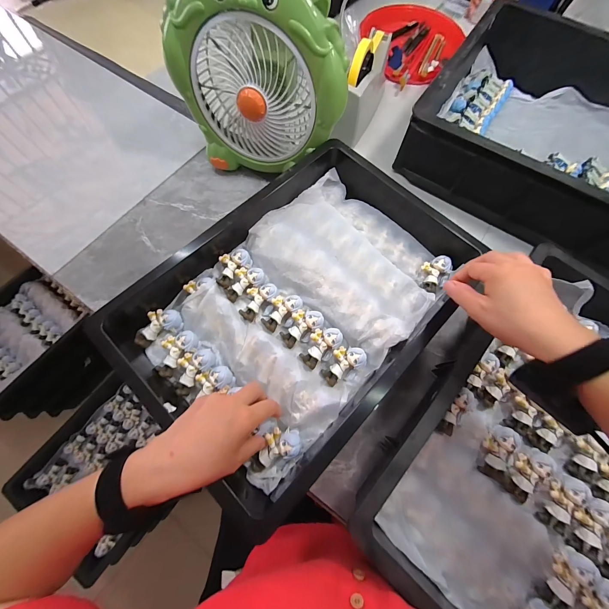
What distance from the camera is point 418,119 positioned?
422mm

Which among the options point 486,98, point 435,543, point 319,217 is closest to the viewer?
point 435,543

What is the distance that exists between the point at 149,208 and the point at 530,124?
2.564 feet

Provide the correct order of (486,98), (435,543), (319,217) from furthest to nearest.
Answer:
(486,98), (319,217), (435,543)

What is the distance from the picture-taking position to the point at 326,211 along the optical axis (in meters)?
0.440

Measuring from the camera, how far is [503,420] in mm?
347

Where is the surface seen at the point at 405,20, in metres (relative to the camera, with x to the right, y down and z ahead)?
(0.243, -0.688, 0.638)

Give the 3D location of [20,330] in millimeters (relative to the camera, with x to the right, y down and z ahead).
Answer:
(-1143, 103, 1060)

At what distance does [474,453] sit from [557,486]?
0.086m

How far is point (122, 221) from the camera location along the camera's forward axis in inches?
18.34

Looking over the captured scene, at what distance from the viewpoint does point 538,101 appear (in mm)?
557

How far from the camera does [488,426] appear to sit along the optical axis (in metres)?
0.338

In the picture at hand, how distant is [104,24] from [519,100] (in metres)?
1.054

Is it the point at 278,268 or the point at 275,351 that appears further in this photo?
the point at 278,268

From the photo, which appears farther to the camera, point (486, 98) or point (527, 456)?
point (486, 98)

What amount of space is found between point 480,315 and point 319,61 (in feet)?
1.152

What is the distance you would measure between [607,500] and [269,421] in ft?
1.318

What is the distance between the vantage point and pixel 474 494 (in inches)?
12.26

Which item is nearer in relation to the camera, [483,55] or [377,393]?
[377,393]

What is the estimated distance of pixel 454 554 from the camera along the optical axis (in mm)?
288

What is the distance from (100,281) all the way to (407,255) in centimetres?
50.2

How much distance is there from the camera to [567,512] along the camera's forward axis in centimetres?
29.2

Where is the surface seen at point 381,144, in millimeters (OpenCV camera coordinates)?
(160, -332, 548)
